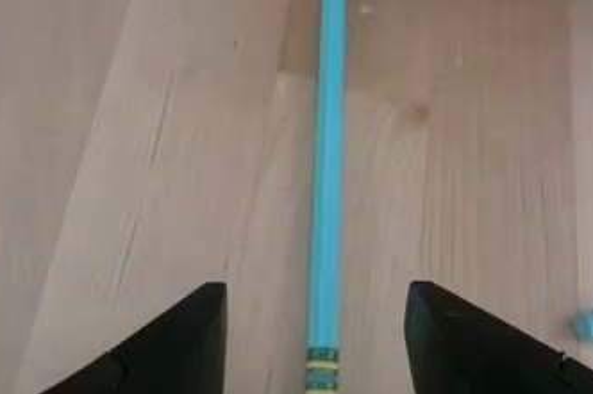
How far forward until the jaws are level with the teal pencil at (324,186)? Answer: 57 millimeters forward.
